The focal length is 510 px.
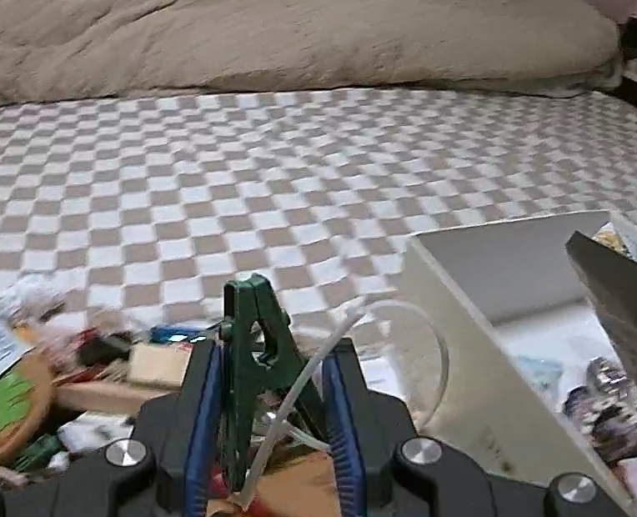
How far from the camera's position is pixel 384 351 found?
443mm

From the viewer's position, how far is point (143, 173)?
0.68 metres

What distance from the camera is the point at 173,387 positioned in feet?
1.10

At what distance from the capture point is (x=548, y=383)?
39.8 centimetres

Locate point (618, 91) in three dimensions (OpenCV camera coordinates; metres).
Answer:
(0.914, -0.479, 1.298)

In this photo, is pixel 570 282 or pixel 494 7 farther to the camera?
pixel 494 7

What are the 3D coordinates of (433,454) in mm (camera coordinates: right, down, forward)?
(20, 32, 80)

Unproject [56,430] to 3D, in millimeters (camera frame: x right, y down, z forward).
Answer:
(-167, 115, 289)

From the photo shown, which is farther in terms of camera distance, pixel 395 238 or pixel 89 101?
pixel 89 101

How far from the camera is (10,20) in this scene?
0.81m

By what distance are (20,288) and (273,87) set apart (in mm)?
742

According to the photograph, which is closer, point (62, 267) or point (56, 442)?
point (56, 442)

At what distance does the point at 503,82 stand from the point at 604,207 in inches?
20.73

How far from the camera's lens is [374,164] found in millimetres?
780

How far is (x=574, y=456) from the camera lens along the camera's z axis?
0.23 meters

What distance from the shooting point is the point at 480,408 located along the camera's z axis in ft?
1.04

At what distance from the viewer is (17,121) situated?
0.81 metres

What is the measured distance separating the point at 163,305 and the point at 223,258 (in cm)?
9.8

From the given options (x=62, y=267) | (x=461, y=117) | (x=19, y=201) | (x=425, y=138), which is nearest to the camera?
(x=62, y=267)

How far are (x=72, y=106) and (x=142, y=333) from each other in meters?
0.67

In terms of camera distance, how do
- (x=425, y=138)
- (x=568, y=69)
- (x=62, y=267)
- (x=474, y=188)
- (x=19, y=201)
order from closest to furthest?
1. (x=62, y=267)
2. (x=19, y=201)
3. (x=474, y=188)
4. (x=425, y=138)
5. (x=568, y=69)

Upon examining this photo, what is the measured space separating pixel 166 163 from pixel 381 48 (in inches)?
22.74

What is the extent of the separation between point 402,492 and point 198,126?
0.83 meters
